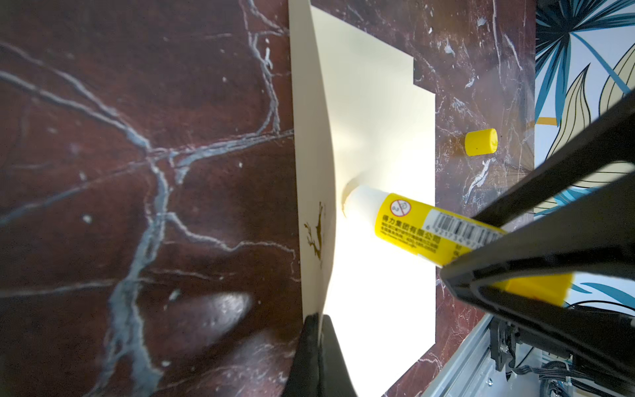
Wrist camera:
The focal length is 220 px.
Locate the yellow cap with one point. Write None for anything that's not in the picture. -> (481, 142)
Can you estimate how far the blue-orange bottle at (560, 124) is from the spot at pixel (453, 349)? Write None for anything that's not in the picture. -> None
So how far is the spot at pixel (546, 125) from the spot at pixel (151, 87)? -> around 78.3 centimeters
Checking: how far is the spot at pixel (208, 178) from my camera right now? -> around 9.0 centimeters
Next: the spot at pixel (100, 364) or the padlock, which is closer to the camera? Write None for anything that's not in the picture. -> None
